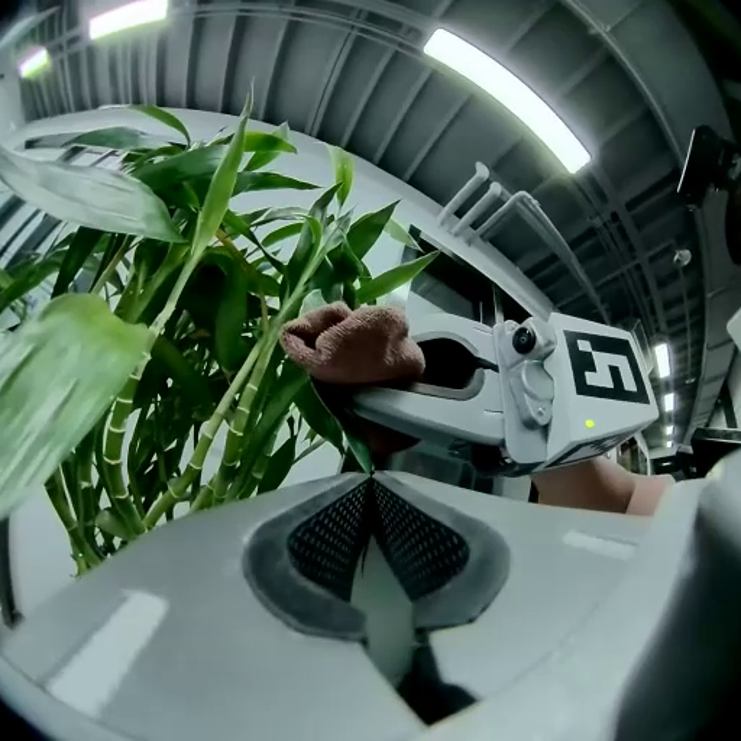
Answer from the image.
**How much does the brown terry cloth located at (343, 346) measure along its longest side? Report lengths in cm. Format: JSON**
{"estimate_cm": 6.9}

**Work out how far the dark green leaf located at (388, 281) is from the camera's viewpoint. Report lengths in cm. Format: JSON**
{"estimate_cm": 34.0}

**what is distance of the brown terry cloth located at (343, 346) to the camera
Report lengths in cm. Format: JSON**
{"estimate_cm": 9.8}

